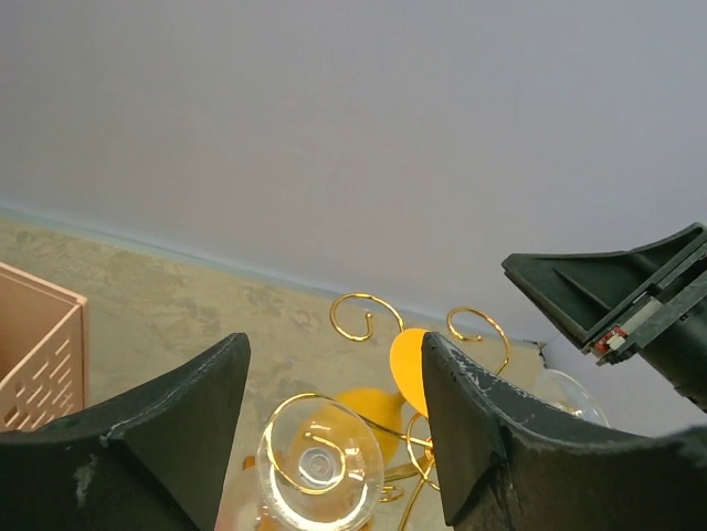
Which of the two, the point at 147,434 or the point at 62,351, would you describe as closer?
the point at 147,434

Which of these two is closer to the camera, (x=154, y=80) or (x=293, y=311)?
(x=154, y=80)

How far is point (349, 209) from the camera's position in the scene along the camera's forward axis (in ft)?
2.26

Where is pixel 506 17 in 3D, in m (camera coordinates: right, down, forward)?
(0.172, -0.294, 0.497)

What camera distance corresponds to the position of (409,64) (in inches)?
20.93

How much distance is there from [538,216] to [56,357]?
0.68 metres

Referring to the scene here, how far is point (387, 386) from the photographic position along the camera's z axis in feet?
2.30

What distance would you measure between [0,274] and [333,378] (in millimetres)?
460

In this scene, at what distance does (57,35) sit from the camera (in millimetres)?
491

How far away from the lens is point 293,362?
2.164ft

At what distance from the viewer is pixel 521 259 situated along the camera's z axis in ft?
1.04

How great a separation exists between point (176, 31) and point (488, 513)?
1.885ft

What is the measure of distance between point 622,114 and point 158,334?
71.6 centimetres

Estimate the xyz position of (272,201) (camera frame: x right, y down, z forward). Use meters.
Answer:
(-0.135, -0.105, 0.670)

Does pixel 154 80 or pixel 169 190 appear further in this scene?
pixel 169 190

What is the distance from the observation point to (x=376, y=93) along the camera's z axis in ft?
1.83

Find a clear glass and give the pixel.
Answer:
(318, 465)

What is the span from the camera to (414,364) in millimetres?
320
